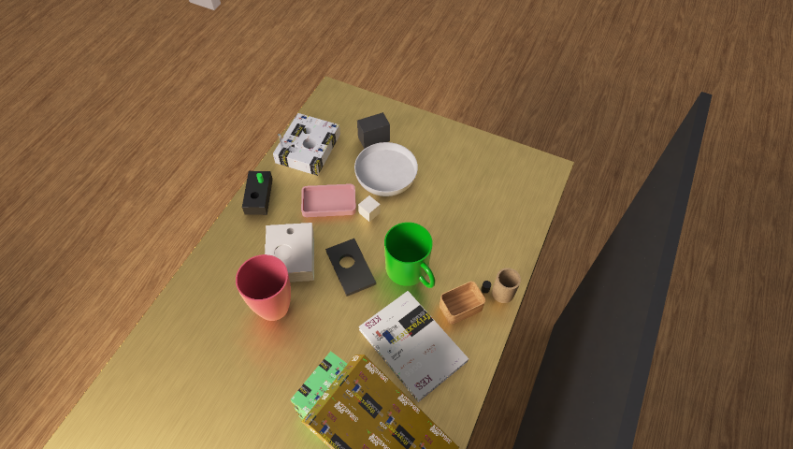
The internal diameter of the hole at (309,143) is 3.2 cm.
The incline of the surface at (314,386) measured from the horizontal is 0°.
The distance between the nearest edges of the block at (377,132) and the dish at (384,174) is 1.3 cm.
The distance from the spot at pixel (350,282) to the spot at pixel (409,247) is 14.6 cm.
